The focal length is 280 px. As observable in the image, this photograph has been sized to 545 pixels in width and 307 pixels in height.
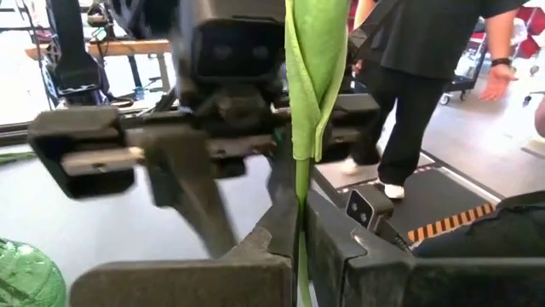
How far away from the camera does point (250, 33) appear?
0.399 feet

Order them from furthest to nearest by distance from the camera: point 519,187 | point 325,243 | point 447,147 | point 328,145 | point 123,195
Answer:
point 447,147, point 519,187, point 123,195, point 328,145, point 325,243

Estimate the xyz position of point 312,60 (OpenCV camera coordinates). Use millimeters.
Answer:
(11, -28, 82)

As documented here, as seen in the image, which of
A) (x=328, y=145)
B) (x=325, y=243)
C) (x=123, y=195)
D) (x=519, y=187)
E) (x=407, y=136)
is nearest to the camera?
(x=325, y=243)

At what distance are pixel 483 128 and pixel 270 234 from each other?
3003 millimetres

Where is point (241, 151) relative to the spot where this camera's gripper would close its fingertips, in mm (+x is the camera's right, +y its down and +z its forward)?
(-29, -22, 48)

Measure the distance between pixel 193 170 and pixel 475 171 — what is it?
7.134 ft

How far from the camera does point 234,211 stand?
14.42 inches

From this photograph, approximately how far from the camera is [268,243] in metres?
0.065

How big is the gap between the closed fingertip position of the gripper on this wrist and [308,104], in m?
0.042

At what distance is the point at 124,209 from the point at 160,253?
0.106 meters

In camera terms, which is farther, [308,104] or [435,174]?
[435,174]

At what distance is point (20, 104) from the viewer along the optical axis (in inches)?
110.22

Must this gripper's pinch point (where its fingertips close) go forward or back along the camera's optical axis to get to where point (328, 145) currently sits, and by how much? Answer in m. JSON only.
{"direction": "forward", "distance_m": 0.038}

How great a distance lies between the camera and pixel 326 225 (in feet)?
0.245

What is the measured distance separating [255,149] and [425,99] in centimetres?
125.6

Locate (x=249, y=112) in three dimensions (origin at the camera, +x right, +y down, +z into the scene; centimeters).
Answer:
(-1.4, -2.3, 14.9)

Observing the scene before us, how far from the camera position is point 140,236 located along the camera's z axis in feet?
1.080

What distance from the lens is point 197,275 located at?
0.115 ft

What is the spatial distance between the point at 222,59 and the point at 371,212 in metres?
0.238

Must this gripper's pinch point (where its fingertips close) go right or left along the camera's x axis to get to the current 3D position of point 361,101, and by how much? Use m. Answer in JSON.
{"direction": "right", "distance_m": 0.043}

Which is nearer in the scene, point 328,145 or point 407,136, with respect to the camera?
point 328,145

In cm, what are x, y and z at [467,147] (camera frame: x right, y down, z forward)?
(150.0, -7.0, 212.6)

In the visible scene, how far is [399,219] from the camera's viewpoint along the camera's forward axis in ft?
4.666

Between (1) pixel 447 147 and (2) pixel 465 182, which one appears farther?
(1) pixel 447 147

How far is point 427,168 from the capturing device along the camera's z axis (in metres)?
1.853

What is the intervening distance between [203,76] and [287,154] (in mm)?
64
